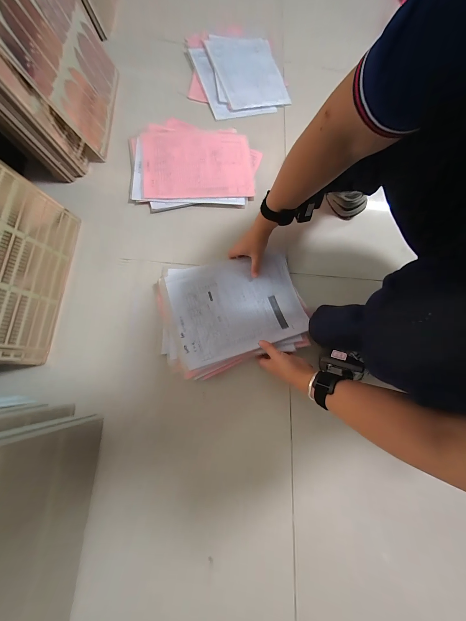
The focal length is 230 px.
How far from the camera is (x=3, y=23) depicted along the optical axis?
0.405m

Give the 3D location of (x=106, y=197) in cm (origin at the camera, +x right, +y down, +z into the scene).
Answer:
(-33.3, -29.7, 60.6)

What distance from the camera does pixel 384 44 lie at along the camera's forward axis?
0.210 metres

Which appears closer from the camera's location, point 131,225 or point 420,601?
point 131,225

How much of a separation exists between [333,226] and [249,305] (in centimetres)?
36.3

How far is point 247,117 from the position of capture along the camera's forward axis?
761 millimetres

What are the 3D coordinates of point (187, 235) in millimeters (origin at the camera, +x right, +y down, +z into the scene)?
(-130, -214, 660)

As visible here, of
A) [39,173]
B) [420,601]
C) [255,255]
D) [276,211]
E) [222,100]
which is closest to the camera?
[276,211]

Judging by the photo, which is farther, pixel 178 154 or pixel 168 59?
pixel 168 59

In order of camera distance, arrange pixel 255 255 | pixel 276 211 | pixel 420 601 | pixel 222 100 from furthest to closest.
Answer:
pixel 420 601, pixel 222 100, pixel 255 255, pixel 276 211

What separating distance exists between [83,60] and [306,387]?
939mm

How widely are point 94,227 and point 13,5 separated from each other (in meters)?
0.389

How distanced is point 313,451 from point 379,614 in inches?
21.00

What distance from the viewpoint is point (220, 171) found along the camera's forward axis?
65.9 cm

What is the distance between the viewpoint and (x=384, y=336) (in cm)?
44.8

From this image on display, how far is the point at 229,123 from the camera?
2.503ft

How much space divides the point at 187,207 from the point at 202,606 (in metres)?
0.960

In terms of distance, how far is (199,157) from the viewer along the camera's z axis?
0.658 metres

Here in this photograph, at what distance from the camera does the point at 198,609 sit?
0.519 m

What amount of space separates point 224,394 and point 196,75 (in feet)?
3.270

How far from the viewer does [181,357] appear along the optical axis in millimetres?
501

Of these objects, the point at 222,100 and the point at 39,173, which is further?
the point at 222,100

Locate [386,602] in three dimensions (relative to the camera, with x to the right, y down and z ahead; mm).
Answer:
(575, 1092, 865)
